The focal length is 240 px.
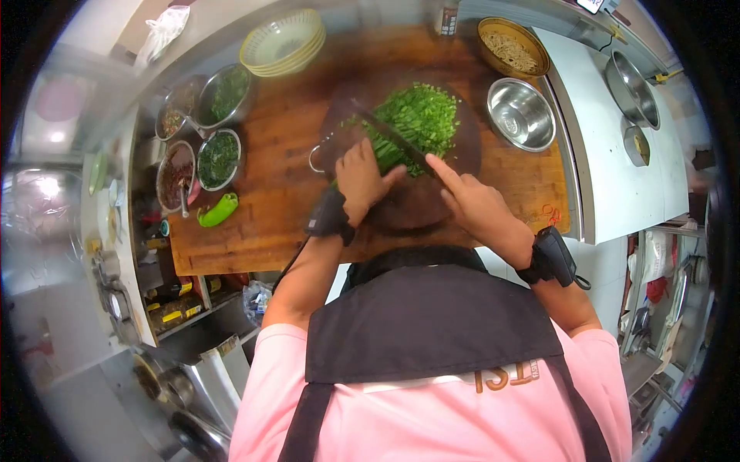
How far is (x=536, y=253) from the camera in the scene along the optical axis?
0.214 meters

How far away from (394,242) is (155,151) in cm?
98.4

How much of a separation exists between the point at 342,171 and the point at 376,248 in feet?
0.600

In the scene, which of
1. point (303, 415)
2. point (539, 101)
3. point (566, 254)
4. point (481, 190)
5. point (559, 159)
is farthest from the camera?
point (559, 159)

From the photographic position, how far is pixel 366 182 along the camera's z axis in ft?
1.258

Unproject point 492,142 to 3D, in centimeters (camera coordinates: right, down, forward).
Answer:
(28.4, -20.6, 43.2)

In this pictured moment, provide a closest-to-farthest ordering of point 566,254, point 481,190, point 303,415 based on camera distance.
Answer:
point 303,415
point 566,254
point 481,190

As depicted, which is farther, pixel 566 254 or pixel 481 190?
pixel 481 190

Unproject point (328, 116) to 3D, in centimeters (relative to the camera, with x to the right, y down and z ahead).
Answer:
(-7.6, -27.6, 48.9)

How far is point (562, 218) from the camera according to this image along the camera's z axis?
1.438 ft

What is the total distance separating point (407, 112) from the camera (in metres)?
0.411

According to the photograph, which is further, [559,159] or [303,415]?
[559,159]

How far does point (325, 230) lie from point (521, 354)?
10.74 inches

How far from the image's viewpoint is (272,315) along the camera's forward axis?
0.861ft

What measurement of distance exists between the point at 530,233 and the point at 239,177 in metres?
0.641

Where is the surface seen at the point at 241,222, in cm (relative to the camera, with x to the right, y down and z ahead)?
(-31.8, -3.7, 56.5)

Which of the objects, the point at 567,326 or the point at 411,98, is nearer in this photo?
the point at 567,326

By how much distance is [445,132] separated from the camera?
16.18 inches

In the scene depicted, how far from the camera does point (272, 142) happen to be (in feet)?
1.748

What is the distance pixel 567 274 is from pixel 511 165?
1.082ft

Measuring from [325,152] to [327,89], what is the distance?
0.180m

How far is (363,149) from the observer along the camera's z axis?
0.402m

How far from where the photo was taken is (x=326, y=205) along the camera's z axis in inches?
12.44
